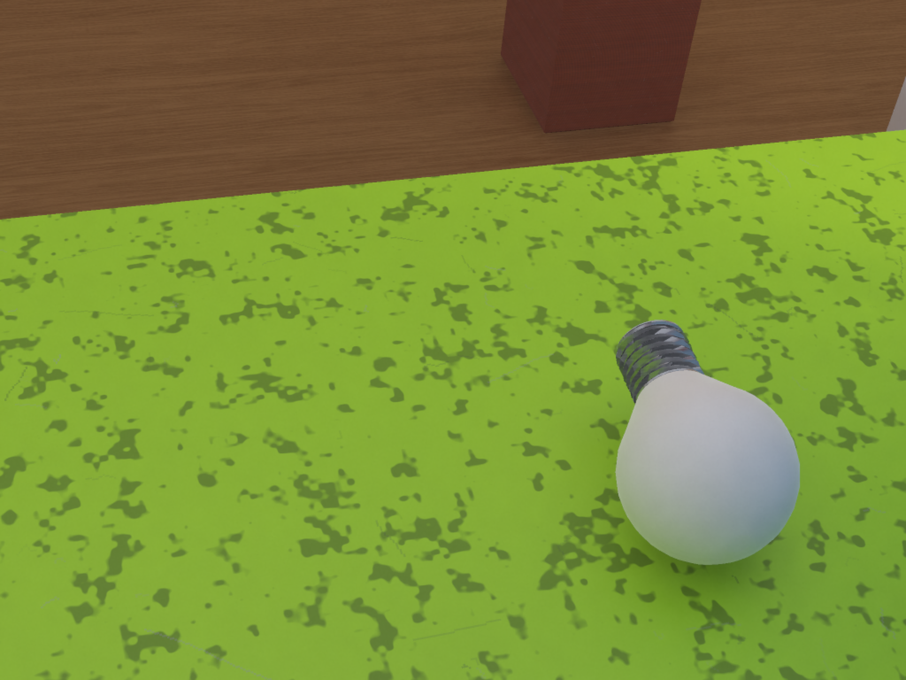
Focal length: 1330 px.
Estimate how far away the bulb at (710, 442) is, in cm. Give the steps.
Actual span ≈ 5.2 cm
Endpoints: (621, 442), (793, 442)
Span in pixels = 793 - 621 = 172 px
Depth = focal length * actual span / span in pixels = 1330 * 5.2 / 172 = 40.2 cm
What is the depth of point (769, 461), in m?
0.395
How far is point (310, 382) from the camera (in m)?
0.474
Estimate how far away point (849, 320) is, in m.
0.524
